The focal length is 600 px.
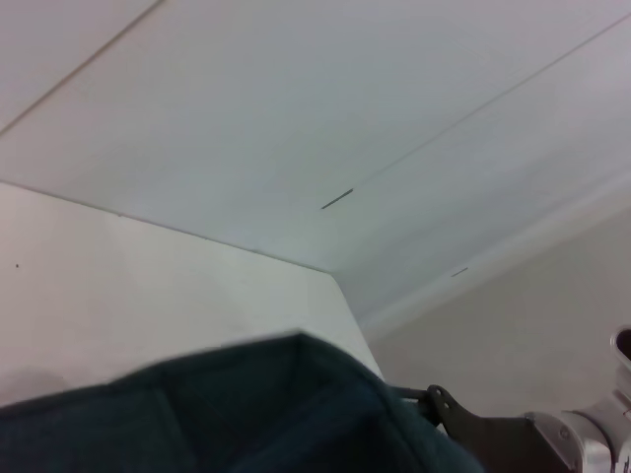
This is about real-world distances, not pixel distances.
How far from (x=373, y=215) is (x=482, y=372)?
0.806 metres

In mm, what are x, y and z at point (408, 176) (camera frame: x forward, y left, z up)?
(698, -116, 72)

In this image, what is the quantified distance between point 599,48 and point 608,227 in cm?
87.3

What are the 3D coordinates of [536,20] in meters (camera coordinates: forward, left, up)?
(0.497, -0.186, 0.180)

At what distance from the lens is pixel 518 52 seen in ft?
1.755

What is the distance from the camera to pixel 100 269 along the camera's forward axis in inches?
18.31

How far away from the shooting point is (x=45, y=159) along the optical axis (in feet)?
1.378

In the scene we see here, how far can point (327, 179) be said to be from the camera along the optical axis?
0.621 metres

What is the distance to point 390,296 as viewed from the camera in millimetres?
1215

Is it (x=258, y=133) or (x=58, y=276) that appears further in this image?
(x=258, y=133)

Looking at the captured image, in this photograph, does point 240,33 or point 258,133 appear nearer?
point 240,33

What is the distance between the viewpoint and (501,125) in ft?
2.176

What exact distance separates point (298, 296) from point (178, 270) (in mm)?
249

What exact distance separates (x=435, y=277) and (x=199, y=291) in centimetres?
73.3

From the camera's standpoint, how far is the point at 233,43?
386mm

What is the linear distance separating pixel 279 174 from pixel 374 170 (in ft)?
0.404

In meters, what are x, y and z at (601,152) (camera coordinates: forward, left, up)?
(0.895, -0.432, 0.128)

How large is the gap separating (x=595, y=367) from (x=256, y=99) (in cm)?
118.7

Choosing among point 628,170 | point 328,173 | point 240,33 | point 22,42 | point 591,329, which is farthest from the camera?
point 591,329

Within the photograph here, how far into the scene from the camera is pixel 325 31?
0.408 m

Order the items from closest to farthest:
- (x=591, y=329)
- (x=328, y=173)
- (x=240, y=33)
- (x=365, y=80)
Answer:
(x=240, y=33) → (x=365, y=80) → (x=328, y=173) → (x=591, y=329)

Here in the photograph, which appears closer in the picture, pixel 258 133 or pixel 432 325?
pixel 258 133

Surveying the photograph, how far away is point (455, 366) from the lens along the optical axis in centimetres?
144.5
